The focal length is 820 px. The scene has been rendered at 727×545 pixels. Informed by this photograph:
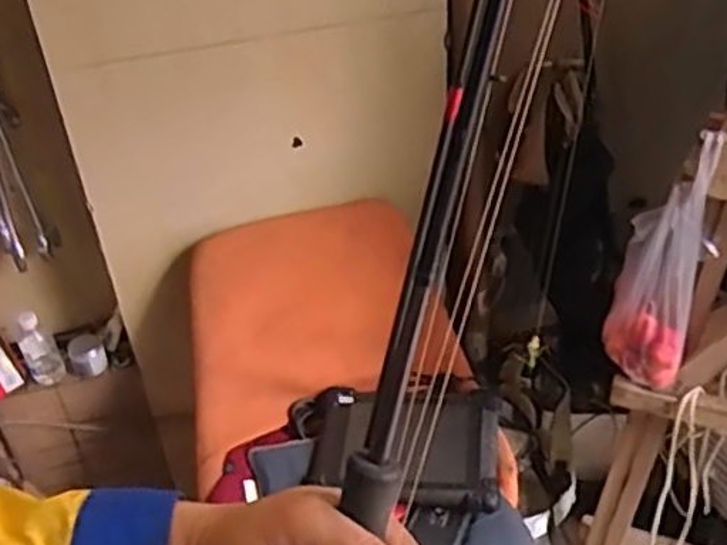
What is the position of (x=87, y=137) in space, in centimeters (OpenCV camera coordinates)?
(-43.6, -21.4, 128.4)

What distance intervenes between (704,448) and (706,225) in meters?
0.427

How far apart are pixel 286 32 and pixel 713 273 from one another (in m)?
0.712

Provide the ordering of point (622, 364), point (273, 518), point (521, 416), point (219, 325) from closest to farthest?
point (273, 518) < point (622, 364) < point (219, 325) < point (521, 416)

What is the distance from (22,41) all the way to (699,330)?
107.0 cm

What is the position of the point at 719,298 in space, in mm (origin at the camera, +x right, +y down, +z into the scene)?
(516, 36, 1189)

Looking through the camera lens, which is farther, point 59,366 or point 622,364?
point 59,366

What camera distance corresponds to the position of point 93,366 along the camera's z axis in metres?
1.532

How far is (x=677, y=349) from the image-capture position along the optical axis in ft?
3.742

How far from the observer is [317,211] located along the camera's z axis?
1397 mm

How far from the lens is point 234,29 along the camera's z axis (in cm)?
121.1

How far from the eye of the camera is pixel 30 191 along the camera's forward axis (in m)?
1.389

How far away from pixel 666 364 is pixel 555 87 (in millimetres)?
579

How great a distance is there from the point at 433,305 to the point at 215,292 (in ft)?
3.329

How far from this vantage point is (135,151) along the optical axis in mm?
1304

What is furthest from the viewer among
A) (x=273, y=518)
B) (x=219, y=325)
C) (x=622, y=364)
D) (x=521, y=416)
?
(x=521, y=416)

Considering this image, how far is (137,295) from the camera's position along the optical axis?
59.29 inches

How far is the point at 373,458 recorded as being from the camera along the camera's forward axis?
1.284 ft

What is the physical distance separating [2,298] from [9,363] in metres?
0.124

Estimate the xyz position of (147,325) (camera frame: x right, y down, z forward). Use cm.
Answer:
(-40.3, 9.7, 152.7)

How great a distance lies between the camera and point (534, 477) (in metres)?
1.530

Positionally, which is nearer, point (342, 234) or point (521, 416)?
point (342, 234)
